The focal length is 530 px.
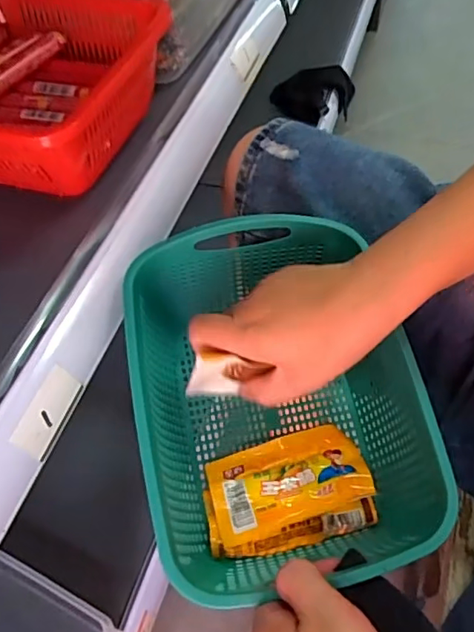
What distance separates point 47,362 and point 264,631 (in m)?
0.209

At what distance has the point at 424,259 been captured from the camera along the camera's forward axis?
1.058ft

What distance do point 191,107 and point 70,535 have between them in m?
0.445

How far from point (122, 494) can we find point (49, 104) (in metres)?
0.405

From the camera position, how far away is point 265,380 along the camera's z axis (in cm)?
35.5

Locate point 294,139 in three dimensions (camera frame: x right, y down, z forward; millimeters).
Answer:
(53, -153, 470)

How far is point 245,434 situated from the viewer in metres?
0.422

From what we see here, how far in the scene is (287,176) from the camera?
45.6 centimetres

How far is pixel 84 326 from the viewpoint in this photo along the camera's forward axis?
1.237ft

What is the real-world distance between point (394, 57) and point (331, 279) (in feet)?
4.451

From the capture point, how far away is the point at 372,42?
1.476 meters

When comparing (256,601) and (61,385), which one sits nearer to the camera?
(256,601)

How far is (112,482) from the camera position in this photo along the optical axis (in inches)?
23.85

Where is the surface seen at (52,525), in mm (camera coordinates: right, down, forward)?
(-191, 222, 560)

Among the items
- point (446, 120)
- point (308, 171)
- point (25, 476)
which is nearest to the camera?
point (25, 476)

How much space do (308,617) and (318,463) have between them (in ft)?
0.488

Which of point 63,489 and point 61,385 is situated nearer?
point 61,385

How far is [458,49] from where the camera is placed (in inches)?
58.85

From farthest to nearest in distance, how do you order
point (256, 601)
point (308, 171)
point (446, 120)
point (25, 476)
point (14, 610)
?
point (446, 120) > point (14, 610) > point (308, 171) > point (25, 476) > point (256, 601)

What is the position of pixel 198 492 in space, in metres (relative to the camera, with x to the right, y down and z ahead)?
(-0.028, 0.135, 0.397)

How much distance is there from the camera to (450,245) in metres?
0.323

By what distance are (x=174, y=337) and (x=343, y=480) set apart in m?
0.180

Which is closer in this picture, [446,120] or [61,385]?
[61,385]
